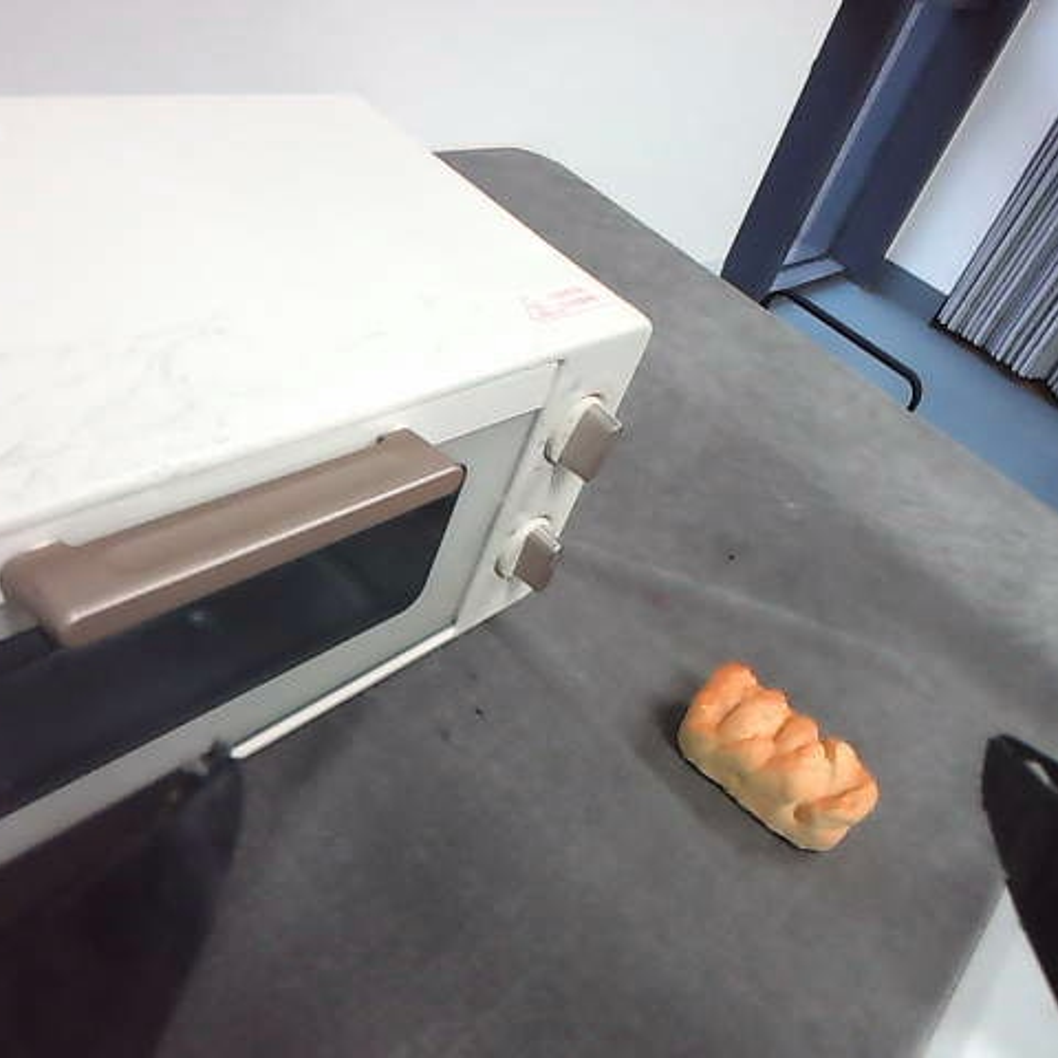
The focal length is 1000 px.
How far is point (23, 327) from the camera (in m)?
0.29
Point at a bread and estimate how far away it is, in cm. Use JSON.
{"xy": [799, 781], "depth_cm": 49.7}
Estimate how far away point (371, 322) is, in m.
0.35
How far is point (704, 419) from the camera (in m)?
0.82
